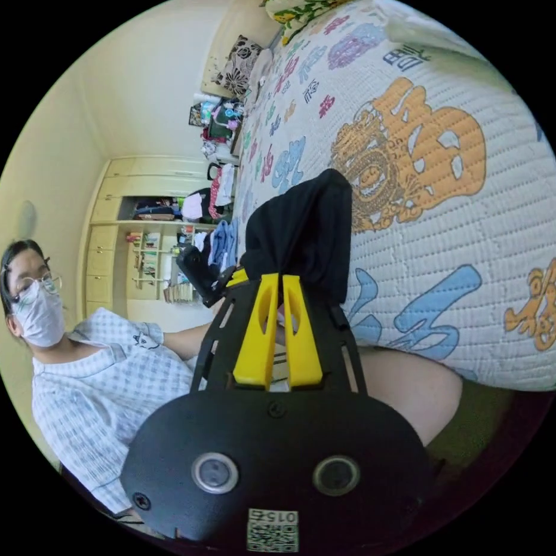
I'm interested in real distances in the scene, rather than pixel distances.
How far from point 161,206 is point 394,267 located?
3052 millimetres

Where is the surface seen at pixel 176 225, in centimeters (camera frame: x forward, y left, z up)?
(227.8, 159.3, 82.6)

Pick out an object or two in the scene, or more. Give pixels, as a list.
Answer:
- black t-shirt (303,228)
- person (100,395)

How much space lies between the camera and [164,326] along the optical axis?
99.21 inches

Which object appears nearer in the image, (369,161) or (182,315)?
(369,161)

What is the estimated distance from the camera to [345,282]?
0.521 ft

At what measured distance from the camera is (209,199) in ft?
6.014

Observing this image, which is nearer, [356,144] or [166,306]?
[356,144]

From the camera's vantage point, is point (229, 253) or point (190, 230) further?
point (190, 230)

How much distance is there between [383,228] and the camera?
122 mm

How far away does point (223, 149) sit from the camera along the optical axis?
5.710ft

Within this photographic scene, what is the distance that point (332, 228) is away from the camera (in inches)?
6.22

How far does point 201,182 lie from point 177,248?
1.159 metres

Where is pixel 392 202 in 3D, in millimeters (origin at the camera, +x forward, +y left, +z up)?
(113, -95, 63)

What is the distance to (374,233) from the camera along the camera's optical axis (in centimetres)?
13.2

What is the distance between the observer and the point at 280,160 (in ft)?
1.088

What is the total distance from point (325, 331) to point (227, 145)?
8.229 feet

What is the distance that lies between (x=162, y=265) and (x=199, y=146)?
2127 millimetres
